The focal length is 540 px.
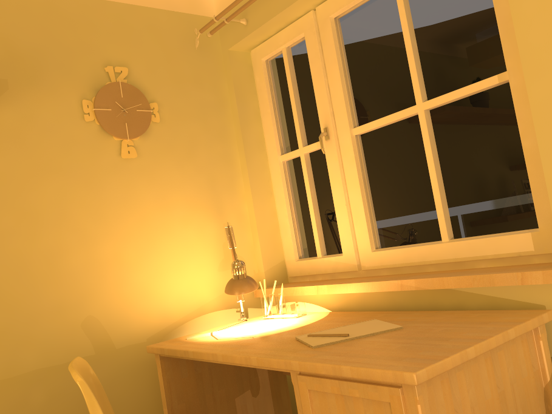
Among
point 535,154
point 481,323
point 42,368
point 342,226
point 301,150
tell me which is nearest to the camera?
point 481,323

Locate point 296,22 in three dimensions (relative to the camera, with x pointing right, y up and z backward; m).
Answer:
(0.10, 0.89, -2.59)

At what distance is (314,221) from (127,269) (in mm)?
903

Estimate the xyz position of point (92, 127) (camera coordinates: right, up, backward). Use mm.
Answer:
(-809, 351, -2379)

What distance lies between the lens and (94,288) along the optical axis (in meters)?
2.28

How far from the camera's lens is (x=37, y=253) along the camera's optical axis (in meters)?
2.16

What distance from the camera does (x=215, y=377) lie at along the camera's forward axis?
2.37 meters

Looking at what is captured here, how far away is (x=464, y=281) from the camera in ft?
5.91

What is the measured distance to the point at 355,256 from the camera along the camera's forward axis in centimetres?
242

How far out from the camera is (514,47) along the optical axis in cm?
178

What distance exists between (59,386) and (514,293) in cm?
172

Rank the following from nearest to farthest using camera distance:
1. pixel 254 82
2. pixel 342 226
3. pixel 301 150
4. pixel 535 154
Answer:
pixel 535 154 < pixel 342 226 < pixel 301 150 < pixel 254 82

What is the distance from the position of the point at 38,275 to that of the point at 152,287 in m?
0.49

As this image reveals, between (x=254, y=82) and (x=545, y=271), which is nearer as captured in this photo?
(x=545, y=271)

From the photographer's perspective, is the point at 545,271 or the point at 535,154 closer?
the point at 545,271

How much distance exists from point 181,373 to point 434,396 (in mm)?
1291

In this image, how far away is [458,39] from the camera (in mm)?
1965

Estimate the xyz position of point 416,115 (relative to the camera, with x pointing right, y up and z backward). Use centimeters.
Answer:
(56, 37, -213)

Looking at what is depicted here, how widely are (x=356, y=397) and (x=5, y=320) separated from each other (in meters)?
1.41

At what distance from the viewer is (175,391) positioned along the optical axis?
2.24 metres

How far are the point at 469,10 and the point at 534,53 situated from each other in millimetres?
408

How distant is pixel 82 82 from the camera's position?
2386 mm

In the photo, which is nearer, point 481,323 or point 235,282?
point 481,323
